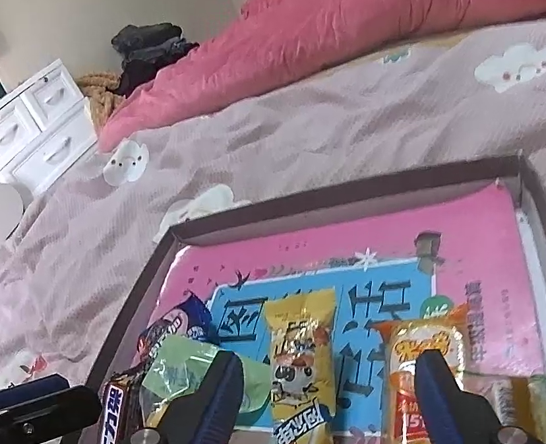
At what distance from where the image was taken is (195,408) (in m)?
0.09

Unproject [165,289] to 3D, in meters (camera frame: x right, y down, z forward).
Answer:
(-0.094, 0.057, 0.340)

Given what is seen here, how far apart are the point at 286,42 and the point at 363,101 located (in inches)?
12.07

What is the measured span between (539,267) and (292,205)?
0.613ft

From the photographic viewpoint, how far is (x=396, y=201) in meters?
0.28

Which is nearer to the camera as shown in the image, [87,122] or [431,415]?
[431,415]

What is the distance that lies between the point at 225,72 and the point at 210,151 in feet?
0.89

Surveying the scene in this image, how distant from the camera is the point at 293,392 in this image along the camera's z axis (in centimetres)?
17.3

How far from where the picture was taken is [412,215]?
0.27 metres

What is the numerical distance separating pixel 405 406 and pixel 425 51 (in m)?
0.43

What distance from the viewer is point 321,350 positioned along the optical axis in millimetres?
183

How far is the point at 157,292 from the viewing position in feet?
1.10

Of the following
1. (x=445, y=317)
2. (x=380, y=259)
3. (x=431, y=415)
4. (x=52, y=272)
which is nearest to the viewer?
(x=431, y=415)

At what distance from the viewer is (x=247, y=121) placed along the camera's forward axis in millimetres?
511

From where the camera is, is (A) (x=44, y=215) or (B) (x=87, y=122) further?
(B) (x=87, y=122)

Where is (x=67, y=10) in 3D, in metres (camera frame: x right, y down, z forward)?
(-1.169, -1.171, 1.813)

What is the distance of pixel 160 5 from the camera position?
7.941 ft

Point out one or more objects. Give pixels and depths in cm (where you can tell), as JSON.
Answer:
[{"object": "orange pack", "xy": [413, 427]}, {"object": "yellow pack", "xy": [301, 400], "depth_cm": 17.1}]
